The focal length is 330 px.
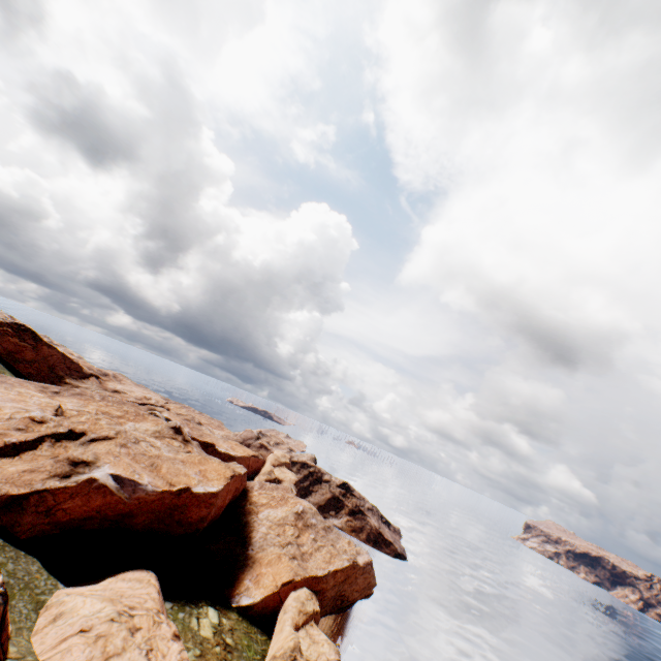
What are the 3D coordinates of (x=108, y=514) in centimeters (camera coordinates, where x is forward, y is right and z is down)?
(3216, -2155, 1794)

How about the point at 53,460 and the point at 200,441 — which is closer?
the point at 53,460

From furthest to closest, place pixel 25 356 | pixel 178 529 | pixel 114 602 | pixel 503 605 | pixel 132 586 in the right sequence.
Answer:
1. pixel 503 605
2. pixel 25 356
3. pixel 178 529
4. pixel 132 586
5. pixel 114 602

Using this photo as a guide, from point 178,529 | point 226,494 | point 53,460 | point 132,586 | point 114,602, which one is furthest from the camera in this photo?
point 226,494

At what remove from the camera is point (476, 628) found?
6000 cm

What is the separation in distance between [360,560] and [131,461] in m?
35.0

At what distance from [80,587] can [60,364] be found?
5582 cm

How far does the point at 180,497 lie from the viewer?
125 ft

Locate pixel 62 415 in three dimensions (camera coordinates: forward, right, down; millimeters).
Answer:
(45938, -37252, 11843)

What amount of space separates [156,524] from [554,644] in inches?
3252

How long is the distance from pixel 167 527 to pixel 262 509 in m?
21.0

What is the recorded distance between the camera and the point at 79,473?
102 ft

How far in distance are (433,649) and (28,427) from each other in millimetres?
61145

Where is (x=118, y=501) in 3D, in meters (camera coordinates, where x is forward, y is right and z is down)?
(31.66, -20.33, 16.37)

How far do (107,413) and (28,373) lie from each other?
64.2 feet

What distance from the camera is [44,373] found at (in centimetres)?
6234

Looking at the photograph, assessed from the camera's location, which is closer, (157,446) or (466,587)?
(157,446)

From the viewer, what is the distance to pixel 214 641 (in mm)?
30016

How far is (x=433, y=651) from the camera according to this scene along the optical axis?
47.7 metres

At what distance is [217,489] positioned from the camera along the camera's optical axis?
42.0 m

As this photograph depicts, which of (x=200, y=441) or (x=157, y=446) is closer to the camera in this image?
(x=157, y=446)

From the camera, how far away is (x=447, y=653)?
48625 mm

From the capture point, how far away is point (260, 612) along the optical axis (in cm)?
3747
